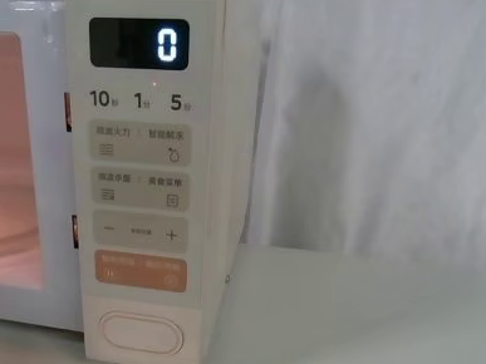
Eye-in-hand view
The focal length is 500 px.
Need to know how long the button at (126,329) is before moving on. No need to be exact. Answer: ~55 mm
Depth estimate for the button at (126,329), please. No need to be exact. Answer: ~327 mm
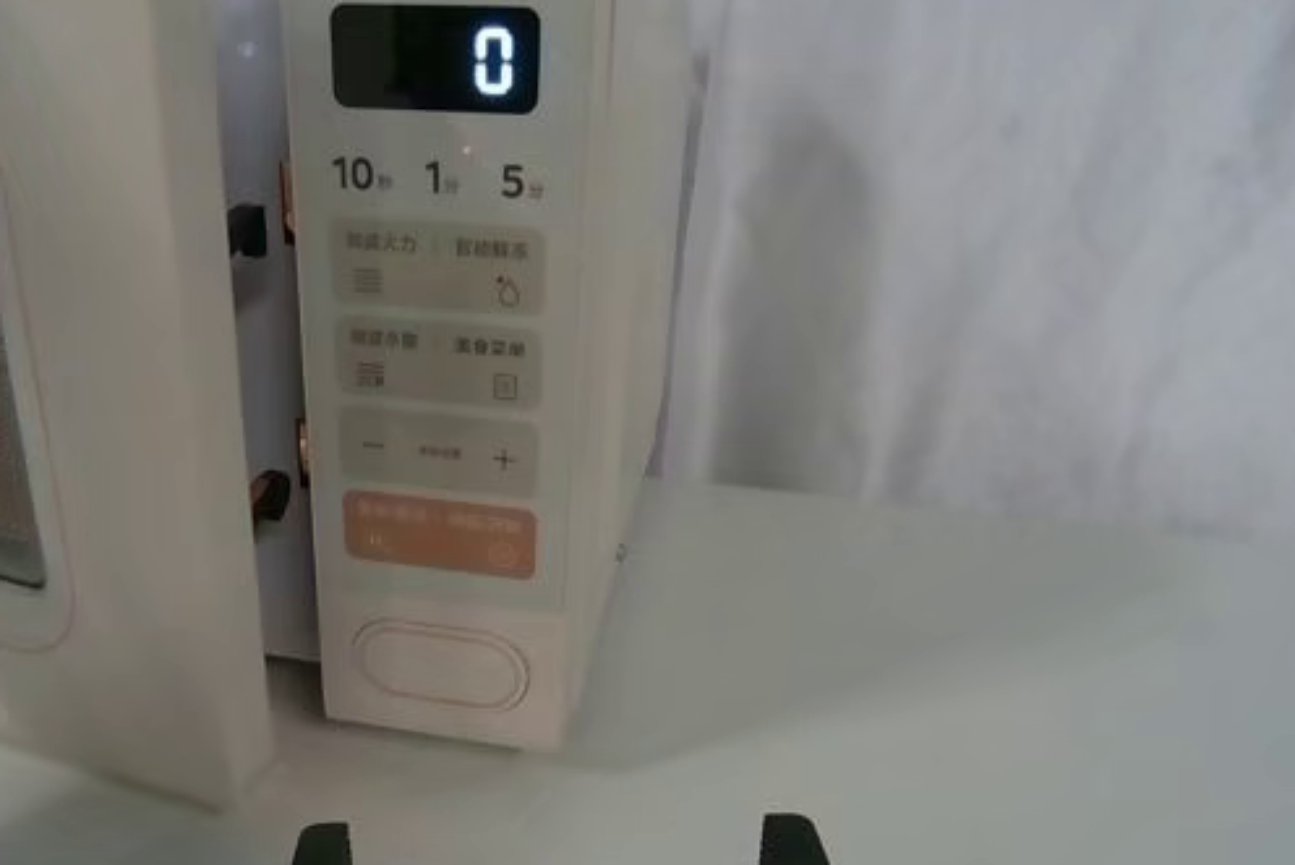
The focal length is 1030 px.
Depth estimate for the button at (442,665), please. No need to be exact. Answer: ~325 mm
